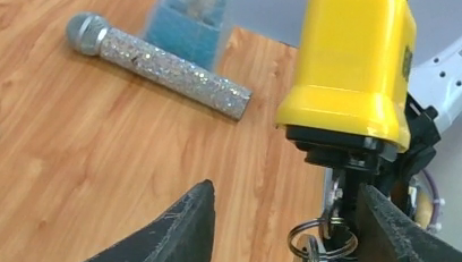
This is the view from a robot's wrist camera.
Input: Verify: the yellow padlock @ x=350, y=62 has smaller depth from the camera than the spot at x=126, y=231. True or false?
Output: True.
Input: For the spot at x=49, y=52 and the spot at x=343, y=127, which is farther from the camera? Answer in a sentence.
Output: It's the spot at x=49, y=52.
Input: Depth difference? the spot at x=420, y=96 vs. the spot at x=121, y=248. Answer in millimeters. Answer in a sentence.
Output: I'd say 377 millimeters.
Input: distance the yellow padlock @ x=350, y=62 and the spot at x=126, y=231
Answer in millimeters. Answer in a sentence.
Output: They're about 403 millimeters apart.
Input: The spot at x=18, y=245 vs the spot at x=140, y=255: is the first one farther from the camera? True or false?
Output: True.
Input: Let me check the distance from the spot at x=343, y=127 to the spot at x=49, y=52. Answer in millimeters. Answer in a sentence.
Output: It comes to 567 millimeters.
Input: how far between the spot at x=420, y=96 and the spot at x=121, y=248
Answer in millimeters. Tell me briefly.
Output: Roughly 436 millimeters in a straight line.
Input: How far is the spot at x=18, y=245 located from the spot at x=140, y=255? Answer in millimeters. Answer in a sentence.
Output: My estimate is 392 millimeters.
